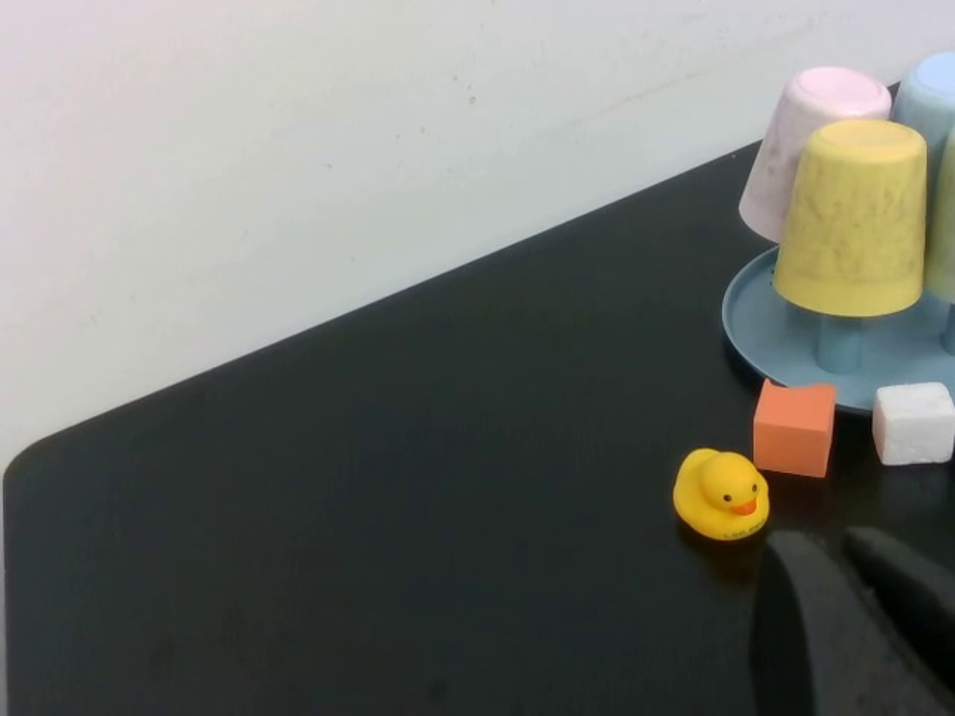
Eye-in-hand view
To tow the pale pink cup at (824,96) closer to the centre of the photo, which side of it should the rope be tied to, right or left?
left
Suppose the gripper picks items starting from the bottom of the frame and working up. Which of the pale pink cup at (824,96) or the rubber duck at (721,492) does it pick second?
the pale pink cup
